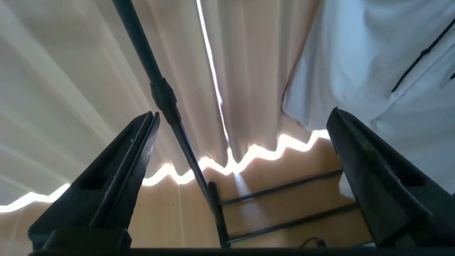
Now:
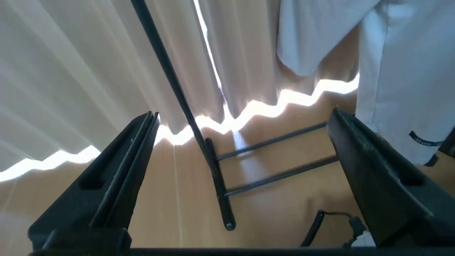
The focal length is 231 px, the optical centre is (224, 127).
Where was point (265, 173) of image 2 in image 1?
[265, 222]
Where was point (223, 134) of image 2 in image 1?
[226, 179]
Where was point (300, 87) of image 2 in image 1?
[298, 135]
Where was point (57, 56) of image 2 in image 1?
[79, 118]
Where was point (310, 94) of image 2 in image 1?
[306, 142]
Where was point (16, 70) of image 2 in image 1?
[38, 128]
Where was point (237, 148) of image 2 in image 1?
[239, 194]
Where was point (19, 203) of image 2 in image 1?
[23, 237]
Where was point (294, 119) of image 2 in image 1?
[292, 167]
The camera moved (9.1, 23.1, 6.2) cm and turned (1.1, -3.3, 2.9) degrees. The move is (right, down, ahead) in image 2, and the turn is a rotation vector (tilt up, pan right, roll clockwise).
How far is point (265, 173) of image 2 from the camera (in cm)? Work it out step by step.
Match in image 1: (265, 222)
Lens distortion: small
Corrected for the turn = (265, 222) rotated by (-1.1, 3.3, -2.9) degrees = (284, 226)
Shift in y = 226 - 173 = 53 px
Pixels from centre = 226 - 127 = 99 px
Depth = (focal length * move down - pixels from centre * move ahead) / shift = (231 * 23.1 - 99 * 6.2) / 53 = (5336.1 - 613.8) / 53 = 4722.3 / 53 = 89.1 cm
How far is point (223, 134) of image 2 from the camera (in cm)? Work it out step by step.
Match in image 1: (226, 179)
Lens distortion: small
Corrected for the turn = (226, 179) rotated by (-1.1, 3.3, -2.9) degrees = (242, 183)
Shift in y = 183 - 134 = 49 px
Pixels from centre = 183 - 127 = 56 px
Depth = (focal length * move down - pixels from centre * move ahead) / shift = (231 * 23.1 - 56 * 6.2) / 49 = (5336.1 - 347.2) / 49 = 4988.9 / 49 = 101.8 cm
